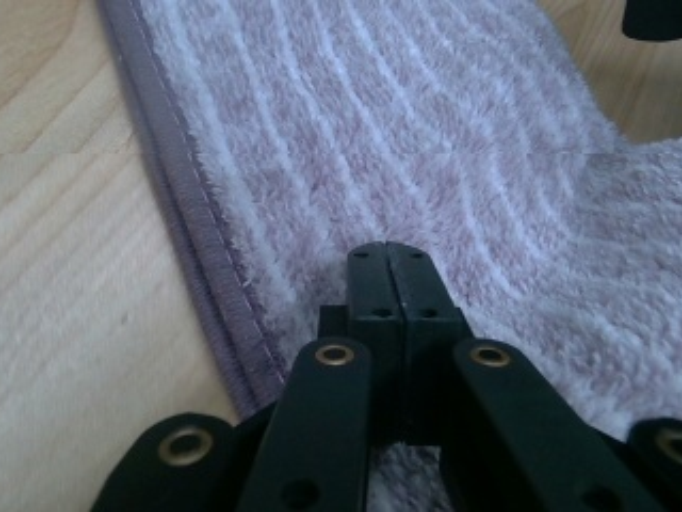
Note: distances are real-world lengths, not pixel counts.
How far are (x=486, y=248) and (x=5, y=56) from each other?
0.13 metres

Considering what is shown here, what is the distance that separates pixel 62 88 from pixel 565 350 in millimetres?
136

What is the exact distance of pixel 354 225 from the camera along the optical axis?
102 millimetres

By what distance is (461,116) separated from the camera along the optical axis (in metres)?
0.14

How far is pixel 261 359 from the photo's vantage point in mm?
86

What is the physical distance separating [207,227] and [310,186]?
0.98 inches

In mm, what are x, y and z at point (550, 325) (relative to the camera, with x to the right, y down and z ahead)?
(46, 15, 101)

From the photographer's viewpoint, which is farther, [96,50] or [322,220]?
[96,50]

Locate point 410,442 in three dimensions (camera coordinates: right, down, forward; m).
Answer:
(0.012, 0.032, 0.078)

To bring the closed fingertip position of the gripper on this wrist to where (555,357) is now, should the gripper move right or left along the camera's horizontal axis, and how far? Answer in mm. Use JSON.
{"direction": "right", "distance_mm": 36}

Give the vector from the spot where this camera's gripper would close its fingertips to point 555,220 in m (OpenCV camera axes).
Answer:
(0.046, -0.017, 0.005)

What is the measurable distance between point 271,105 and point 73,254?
0.06m

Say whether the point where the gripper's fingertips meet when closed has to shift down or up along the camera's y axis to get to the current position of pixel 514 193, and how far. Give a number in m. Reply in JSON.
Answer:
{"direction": "up", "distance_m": 0.024}

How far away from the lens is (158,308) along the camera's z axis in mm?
101

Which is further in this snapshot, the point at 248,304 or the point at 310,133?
the point at 310,133

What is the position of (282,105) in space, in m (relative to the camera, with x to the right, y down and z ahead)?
(-0.014, -0.037, 0.112)

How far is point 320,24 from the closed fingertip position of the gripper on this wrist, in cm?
7.5

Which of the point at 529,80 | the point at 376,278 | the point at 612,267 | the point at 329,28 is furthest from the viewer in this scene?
the point at 529,80

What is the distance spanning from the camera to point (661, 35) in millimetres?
126

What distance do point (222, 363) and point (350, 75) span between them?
80 millimetres

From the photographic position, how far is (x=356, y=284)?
0.274ft

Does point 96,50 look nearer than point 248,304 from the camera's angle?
No

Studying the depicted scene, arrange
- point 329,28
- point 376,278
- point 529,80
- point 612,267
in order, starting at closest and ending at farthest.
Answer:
1. point 376,278
2. point 612,267
3. point 329,28
4. point 529,80

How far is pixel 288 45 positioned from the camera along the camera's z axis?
4.82 inches

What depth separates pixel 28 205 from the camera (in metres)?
0.10

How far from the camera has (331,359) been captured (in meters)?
0.07
